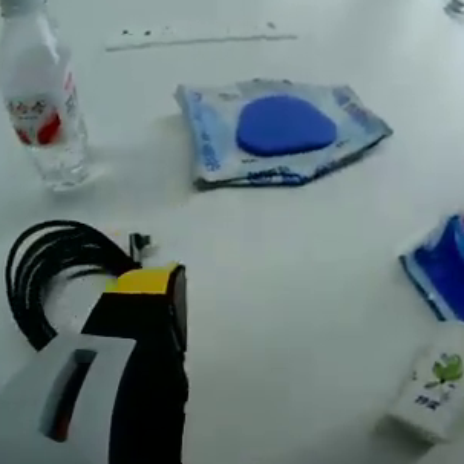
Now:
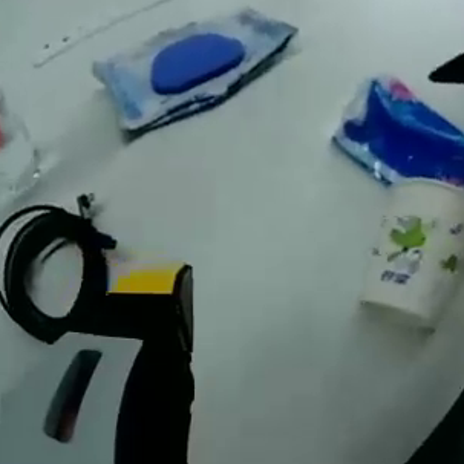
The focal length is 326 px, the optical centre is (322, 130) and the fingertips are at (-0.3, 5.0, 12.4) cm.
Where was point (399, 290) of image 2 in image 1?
[428, 414]
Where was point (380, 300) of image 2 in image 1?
[408, 418]
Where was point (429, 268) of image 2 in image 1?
[457, 400]
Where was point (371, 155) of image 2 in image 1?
[429, 282]
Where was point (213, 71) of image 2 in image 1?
[302, 146]
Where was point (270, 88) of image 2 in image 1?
[352, 182]
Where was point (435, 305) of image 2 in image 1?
[450, 429]
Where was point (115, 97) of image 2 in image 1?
[194, 135]
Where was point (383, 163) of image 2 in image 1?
[438, 292]
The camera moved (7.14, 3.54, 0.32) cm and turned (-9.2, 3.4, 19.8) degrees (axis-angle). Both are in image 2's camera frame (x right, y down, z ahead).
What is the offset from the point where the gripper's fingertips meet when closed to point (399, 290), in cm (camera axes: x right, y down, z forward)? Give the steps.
Match in image 1: (428, 414)
Lens distortion: too large to triangulate
Estimated depth ≈ 16.3 cm
Right of the camera ≈ 4.3 cm
Down from the camera ≈ 9.0 cm
Offset = (right, down, depth) − fingertips = (4.3, 9.0, 16.3) − (-0.3, 5.0, 12.4) = (4.6, 4.0, 3.9) cm
Between the fingers? no
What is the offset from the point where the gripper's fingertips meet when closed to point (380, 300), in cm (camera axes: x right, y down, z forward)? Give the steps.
Match in image 1: (408, 418)
Lens distortion: too large to triangulate
Estimated depth ≈ 16.3 cm
Right of the camera ≈ 3.2 cm
Down from the camera ≈ 9.6 cm
Offset = (right, down, depth) − fingertips = (3.2, 9.6, 16.3) − (-0.3, 5.0, 12.4) = (3.5, 4.6, 3.9) cm
Between the fingers? no
